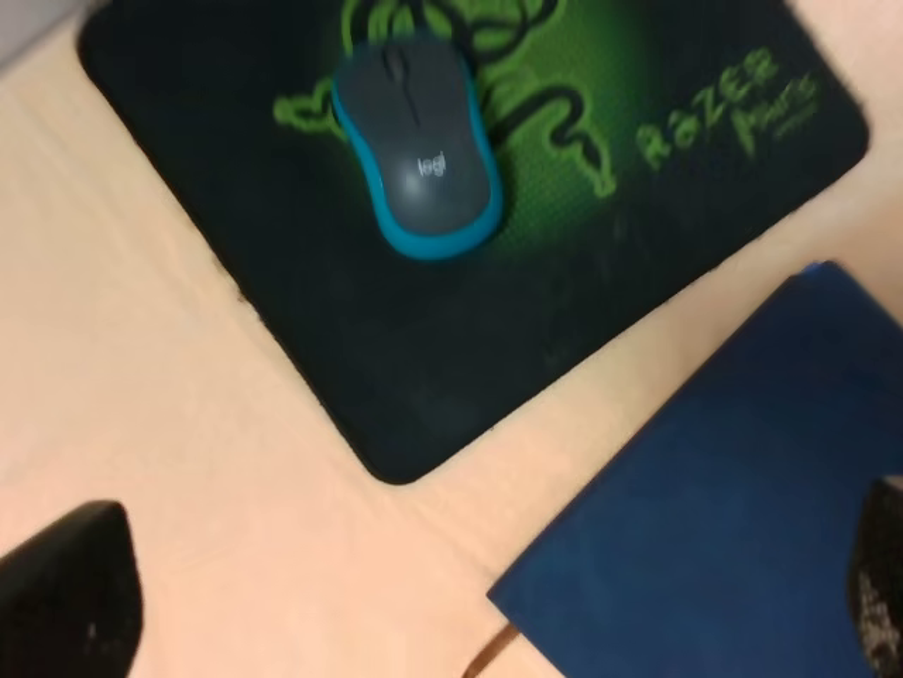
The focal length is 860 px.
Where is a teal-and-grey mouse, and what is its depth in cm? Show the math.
Pixel: (419, 149)
Edges: (387, 42), (451, 255)
Size in pixels = sqrt((451 - 387)^2 + (255 - 42)^2) = 222 px
Actual size: about 9.1 cm
Depth = focal length * actual size / size in pixels = 860 * 9.1 / 222 = 35.3 cm
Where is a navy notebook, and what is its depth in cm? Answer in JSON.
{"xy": [734, 524], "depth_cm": 37.2}
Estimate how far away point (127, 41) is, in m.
0.386
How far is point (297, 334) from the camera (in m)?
0.386
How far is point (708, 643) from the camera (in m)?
0.369
